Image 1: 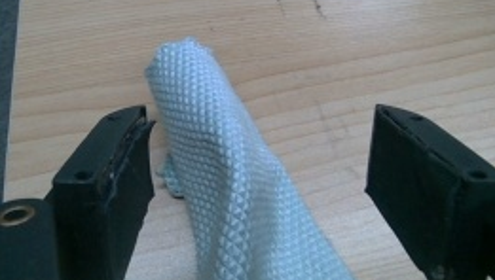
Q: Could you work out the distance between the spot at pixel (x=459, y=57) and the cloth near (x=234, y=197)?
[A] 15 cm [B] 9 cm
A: A
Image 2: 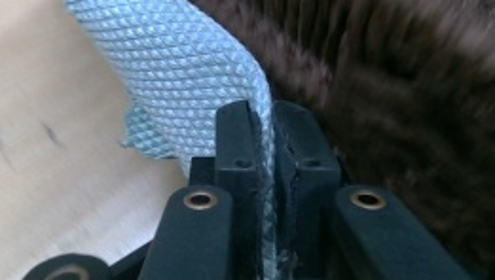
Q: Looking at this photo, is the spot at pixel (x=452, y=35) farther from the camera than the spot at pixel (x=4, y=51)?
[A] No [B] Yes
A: A
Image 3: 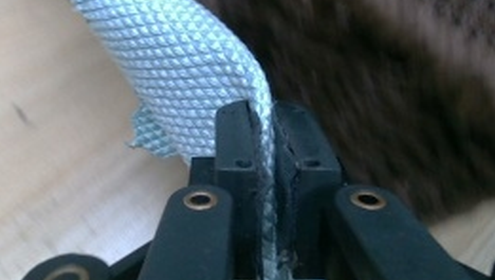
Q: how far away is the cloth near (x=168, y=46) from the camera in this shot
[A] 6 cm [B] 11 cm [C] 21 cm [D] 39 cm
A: B
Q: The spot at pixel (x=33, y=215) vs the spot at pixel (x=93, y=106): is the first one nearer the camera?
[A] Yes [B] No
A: A
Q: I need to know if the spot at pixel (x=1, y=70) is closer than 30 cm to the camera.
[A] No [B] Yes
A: B
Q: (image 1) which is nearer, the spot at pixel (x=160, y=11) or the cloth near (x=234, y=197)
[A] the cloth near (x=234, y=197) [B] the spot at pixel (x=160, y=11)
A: A
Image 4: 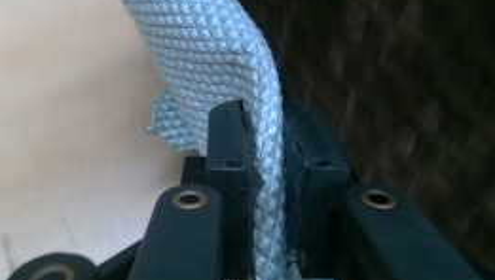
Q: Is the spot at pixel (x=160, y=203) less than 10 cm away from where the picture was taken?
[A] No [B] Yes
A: B
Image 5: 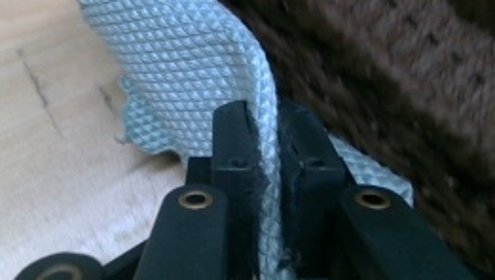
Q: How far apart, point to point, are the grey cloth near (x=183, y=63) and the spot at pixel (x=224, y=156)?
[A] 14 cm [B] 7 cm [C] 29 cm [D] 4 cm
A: D
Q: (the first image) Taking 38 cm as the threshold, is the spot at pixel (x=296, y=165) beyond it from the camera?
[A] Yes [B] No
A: B
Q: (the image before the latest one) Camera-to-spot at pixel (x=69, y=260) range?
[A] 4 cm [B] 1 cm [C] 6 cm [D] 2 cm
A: C
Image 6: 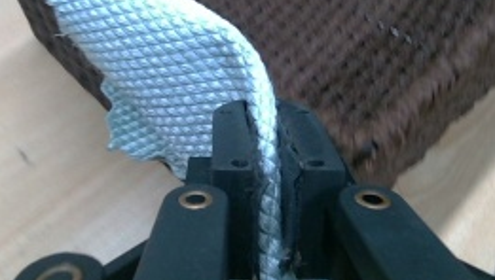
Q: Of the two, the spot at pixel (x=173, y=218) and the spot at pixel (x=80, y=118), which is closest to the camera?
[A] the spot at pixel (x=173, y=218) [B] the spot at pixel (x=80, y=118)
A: A
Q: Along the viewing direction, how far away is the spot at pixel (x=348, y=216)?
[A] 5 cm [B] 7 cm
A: B
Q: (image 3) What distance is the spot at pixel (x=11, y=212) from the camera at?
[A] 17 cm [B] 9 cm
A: A
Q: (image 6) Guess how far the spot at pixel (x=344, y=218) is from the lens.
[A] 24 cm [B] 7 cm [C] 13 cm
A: B
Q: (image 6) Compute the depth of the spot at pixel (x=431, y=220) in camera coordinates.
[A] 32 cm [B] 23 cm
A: B
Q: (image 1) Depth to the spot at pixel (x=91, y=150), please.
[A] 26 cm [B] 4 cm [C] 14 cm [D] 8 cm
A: D
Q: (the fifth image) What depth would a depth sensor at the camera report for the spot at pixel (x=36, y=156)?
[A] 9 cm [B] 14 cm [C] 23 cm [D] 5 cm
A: B
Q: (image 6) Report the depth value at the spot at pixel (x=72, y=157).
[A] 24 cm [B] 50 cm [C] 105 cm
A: A
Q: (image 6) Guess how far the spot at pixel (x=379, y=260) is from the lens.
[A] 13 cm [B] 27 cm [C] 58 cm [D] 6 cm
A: D
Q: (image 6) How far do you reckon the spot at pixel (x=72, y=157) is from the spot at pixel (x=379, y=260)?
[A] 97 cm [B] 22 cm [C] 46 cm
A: B
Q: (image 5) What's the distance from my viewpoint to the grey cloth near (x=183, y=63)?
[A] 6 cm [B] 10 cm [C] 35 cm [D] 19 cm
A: B
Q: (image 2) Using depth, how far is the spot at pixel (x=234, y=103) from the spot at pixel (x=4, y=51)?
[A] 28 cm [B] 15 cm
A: B
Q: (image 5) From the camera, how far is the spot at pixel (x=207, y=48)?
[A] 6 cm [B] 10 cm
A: B
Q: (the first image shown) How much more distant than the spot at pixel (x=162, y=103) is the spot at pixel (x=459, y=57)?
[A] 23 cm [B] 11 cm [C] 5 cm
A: C
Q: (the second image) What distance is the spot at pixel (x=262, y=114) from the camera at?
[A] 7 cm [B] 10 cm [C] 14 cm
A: B
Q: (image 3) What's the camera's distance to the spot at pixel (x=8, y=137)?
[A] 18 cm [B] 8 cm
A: A
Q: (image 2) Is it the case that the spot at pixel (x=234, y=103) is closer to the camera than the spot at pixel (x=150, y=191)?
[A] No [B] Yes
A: B
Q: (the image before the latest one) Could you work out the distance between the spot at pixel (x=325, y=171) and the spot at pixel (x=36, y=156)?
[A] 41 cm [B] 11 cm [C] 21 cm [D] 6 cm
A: B
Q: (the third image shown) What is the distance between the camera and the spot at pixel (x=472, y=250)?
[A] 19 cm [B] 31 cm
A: A
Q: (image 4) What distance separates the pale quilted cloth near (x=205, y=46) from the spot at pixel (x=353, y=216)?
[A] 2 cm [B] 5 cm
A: B
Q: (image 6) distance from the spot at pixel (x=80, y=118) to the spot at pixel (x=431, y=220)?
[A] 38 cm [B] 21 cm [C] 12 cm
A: B
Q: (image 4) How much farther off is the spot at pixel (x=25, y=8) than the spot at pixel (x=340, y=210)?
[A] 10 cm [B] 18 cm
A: A
